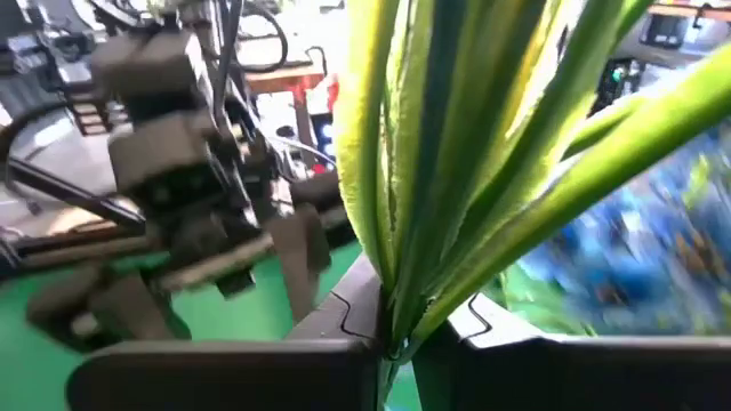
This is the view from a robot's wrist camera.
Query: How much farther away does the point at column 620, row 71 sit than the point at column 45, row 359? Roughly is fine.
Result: It's 259 centimeters deeper.
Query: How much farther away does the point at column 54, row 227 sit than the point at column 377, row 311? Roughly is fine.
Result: It's 54 centimeters deeper.
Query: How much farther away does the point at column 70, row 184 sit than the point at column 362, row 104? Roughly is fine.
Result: It's 42 centimeters deeper.
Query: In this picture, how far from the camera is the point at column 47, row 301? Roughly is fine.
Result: It's about 19 centimeters away.
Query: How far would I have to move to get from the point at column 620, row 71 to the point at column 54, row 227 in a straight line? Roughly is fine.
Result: I get 371 centimeters.
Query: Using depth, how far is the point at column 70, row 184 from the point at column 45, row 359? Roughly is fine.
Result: It's about 22 centimeters.
